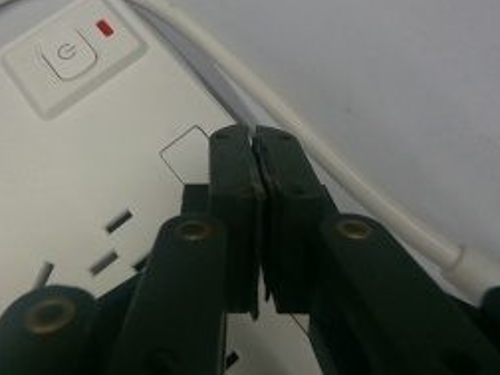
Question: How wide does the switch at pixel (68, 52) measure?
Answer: Around 12 mm.

